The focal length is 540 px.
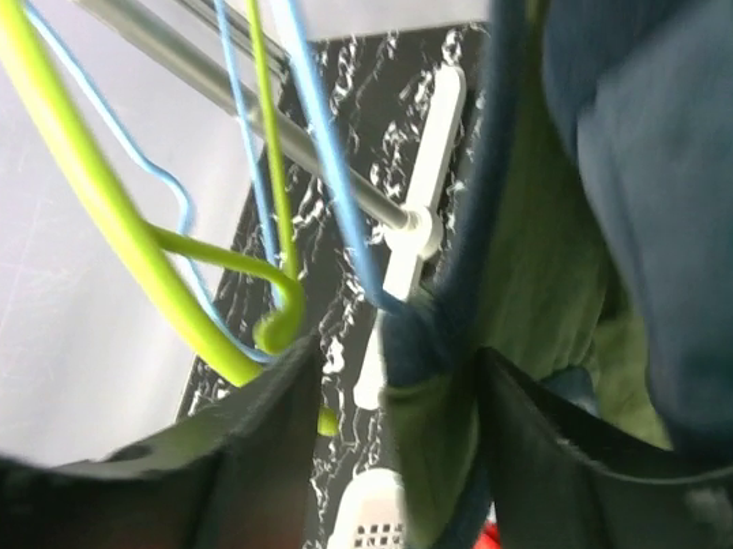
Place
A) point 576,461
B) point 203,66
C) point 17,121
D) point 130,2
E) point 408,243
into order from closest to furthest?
point 576,461, point 130,2, point 203,66, point 408,243, point 17,121

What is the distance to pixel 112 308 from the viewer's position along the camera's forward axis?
71.0 cm

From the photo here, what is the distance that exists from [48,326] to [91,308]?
2.07 inches

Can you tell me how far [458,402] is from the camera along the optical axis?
0.411ft

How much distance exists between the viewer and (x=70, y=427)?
27.32 inches

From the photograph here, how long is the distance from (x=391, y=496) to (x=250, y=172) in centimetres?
52.0

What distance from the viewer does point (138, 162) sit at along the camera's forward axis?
69.1cm

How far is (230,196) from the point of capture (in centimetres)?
79.1

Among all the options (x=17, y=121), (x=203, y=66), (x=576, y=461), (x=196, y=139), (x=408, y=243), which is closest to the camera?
(x=576, y=461)

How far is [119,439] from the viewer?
0.746m

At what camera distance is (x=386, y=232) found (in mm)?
561

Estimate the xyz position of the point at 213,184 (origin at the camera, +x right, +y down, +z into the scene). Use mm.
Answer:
(-222, -130, 794)

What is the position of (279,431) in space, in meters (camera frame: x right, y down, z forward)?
(-0.016, 0.029, 0.100)

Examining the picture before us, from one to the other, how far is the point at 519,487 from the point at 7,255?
67.7cm

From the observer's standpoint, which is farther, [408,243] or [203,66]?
[408,243]

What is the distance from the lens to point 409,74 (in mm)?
646

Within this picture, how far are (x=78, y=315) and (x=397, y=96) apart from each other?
47.7 centimetres

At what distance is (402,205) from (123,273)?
391 millimetres

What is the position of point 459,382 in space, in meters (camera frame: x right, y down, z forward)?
(0.022, 0.025, 0.123)

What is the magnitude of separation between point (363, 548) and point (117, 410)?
0.464 metres

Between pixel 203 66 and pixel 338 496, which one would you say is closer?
pixel 203 66

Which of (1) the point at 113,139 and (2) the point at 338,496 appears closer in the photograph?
(2) the point at 338,496

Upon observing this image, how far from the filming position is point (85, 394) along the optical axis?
702 mm
